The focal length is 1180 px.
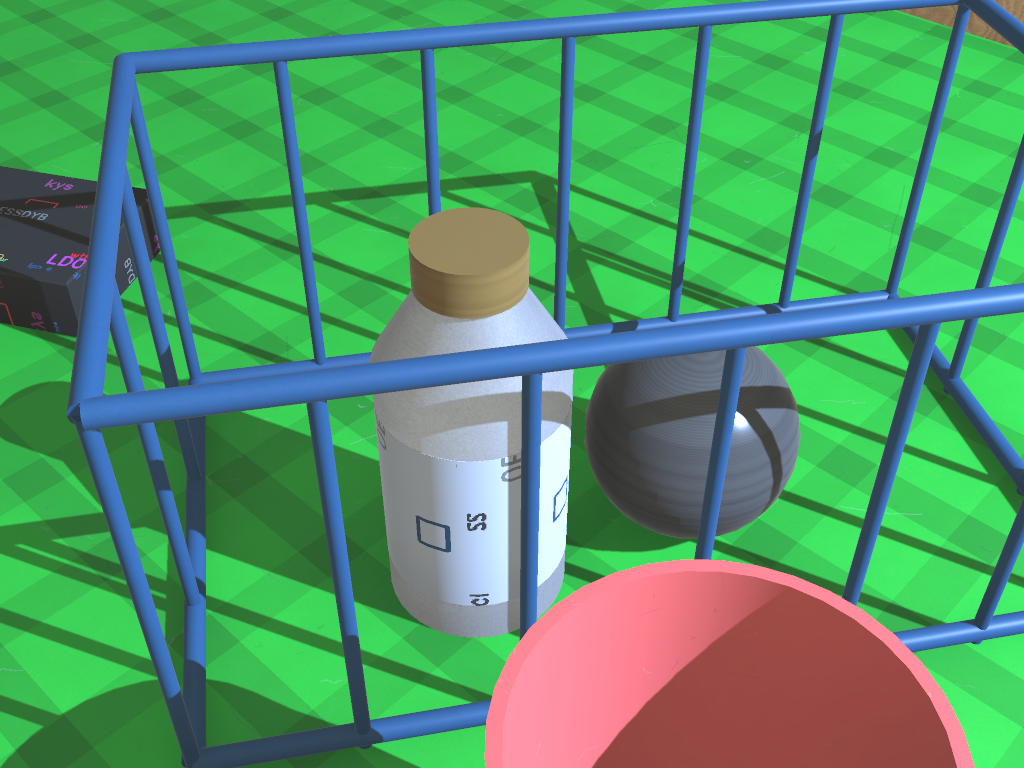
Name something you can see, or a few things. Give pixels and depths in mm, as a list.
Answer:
- ball (673, 438): 338 mm

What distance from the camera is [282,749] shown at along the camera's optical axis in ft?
1.034

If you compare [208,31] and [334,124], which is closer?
[334,124]

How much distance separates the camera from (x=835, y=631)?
0.737ft

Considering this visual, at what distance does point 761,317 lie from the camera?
0.829 feet

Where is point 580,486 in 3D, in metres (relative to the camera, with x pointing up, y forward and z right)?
(-0.035, 0.399, 0.023)

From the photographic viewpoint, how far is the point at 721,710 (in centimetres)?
25.0

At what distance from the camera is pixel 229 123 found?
0.591 meters

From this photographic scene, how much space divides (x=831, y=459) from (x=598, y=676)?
0.648ft

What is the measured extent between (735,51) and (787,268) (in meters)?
0.247

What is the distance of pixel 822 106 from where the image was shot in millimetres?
407

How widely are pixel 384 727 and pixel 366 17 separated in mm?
482

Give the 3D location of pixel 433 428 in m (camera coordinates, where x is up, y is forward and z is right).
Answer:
(-0.011, 0.298, -0.020)

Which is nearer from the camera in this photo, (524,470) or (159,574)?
(524,470)

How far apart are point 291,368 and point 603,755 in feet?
0.739

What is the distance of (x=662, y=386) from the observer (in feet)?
1.124

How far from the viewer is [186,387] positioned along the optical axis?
235mm

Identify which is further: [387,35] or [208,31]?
[208,31]
